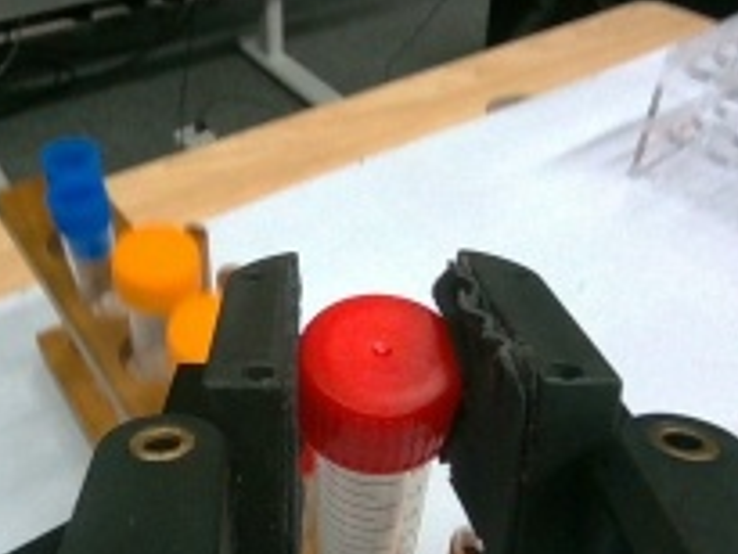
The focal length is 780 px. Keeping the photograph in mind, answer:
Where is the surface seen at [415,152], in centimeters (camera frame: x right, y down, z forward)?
(2.6, -7.3, 46.6)

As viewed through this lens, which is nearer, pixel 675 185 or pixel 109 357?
pixel 109 357

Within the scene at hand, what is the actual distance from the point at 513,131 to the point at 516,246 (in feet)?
0.38

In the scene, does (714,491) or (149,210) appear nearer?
(714,491)

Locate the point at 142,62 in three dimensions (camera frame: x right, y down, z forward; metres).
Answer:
(-0.572, -0.538, 1.936)

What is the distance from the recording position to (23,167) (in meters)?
1.55

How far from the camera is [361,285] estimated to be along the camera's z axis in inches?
14.57

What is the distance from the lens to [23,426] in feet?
0.97

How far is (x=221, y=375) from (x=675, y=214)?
397 millimetres

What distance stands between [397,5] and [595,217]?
2001 mm

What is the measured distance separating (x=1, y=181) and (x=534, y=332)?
1.58m

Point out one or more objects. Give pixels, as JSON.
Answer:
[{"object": "clear graduated plastic tube", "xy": [372, 487]}]

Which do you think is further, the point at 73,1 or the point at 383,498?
the point at 73,1

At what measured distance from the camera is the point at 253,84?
185.3cm

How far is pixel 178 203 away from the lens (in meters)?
0.45

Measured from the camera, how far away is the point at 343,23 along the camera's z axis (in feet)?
7.09

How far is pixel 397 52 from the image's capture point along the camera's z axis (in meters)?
2.03

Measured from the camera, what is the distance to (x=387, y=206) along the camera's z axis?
0.42 metres
